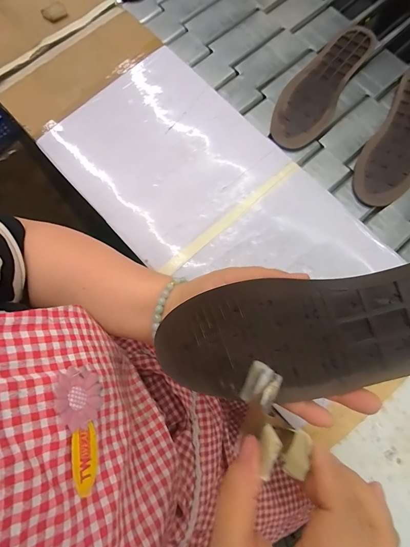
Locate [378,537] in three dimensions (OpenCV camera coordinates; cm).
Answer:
(9.4, 14.3, 16.8)

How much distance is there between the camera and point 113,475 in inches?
8.39

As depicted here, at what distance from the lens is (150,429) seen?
0.274 meters

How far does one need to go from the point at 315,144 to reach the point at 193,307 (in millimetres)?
390

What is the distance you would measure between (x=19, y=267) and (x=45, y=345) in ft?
0.349

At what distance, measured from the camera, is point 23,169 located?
75.5cm

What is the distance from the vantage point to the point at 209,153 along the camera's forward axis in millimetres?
432

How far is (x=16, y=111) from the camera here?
45.8 cm

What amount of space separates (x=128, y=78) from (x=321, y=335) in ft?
1.515

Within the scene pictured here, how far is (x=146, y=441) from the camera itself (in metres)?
0.266

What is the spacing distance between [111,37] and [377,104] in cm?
44.0

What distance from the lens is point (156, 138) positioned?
44.0 cm

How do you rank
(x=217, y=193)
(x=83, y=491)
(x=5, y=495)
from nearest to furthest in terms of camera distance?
1. (x=5, y=495)
2. (x=83, y=491)
3. (x=217, y=193)

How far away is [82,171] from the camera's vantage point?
0.431 m

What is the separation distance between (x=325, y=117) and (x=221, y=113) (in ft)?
0.582

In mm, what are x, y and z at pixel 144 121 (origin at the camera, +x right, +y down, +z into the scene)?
(-87, -218, 445)

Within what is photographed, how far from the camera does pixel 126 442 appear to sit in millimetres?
234

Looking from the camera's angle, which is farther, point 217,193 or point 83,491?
point 217,193

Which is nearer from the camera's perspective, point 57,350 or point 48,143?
point 57,350

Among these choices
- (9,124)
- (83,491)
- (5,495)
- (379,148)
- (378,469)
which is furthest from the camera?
(9,124)

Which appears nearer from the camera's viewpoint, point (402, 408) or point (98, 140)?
point (402, 408)

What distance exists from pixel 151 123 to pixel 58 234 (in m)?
0.234

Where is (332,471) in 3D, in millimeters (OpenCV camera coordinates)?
(71, 110, 171)
